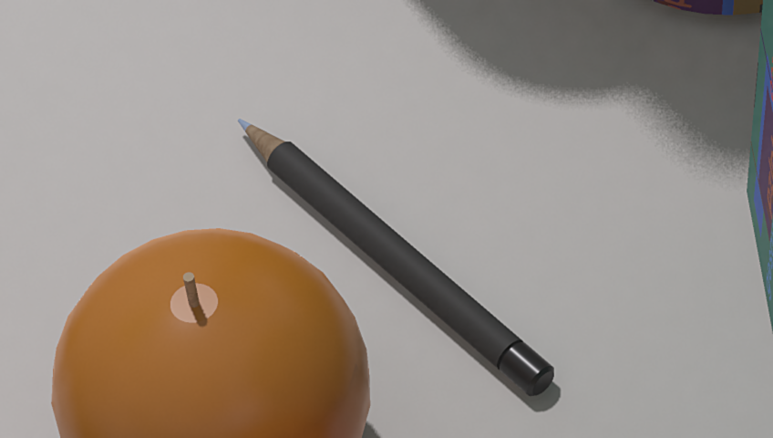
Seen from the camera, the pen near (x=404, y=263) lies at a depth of 65.5 centimetres.
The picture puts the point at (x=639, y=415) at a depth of 63.3 centimetres.
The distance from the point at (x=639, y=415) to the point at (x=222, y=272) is 11.9 centimetres.
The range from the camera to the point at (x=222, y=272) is 58.3 centimetres.
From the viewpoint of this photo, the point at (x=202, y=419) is 56.7 centimetres away.
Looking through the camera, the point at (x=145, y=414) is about 57.0 centimetres away.
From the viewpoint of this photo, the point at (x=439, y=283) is 65.0 centimetres away.
